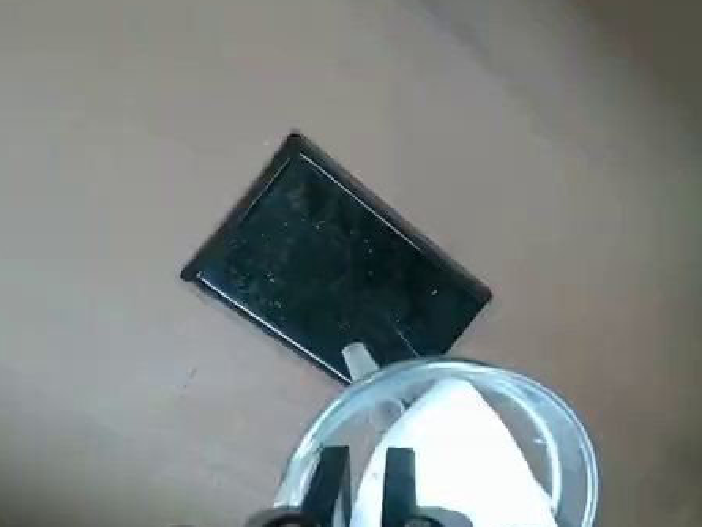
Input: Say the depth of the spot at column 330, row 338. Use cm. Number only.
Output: 47.6
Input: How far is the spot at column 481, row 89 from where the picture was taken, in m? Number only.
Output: 0.473
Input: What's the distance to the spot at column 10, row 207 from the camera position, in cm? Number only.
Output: 43.2
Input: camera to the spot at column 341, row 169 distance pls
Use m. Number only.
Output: 0.467
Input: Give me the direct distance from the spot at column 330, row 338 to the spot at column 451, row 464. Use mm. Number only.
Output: 301
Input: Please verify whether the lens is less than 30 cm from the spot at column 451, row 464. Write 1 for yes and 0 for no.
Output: 1
